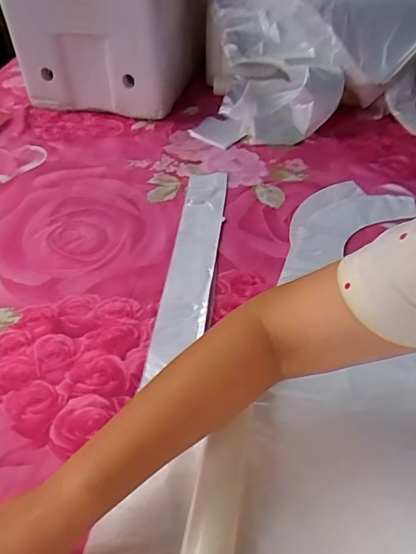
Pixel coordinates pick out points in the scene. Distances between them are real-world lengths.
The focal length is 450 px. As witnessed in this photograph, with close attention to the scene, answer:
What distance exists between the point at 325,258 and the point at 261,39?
1.646 feet

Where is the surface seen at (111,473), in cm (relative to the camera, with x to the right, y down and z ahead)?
(-6.5, 13.2, 28.5)

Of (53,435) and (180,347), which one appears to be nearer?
(53,435)

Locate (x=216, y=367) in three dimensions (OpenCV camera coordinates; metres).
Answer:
(0.006, 0.065, 0.314)

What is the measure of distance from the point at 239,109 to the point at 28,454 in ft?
2.213

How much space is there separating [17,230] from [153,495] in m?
0.437

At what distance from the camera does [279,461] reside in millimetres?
389

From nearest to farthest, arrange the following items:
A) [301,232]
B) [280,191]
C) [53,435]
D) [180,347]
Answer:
[53,435] < [180,347] < [301,232] < [280,191]

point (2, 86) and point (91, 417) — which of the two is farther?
point (2, 86)

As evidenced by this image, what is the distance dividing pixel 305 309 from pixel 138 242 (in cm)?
34.5

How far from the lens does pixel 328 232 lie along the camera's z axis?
2.084 feet

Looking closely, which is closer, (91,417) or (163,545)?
(163,545)

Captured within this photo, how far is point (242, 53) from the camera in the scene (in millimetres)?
877

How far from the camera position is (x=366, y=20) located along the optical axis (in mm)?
818

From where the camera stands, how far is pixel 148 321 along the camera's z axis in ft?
1.675

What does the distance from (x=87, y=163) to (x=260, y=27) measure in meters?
0.413

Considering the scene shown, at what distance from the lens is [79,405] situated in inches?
16.76

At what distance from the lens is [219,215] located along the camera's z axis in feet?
2.163

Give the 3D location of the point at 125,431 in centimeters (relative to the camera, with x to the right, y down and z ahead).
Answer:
(-5.8, 10.7, 29.9)

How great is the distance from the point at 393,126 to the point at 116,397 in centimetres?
73.3

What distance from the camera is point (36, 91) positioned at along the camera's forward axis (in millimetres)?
895

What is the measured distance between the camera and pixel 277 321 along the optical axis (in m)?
0.324

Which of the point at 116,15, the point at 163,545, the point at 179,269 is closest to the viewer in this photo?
the point at 163,545
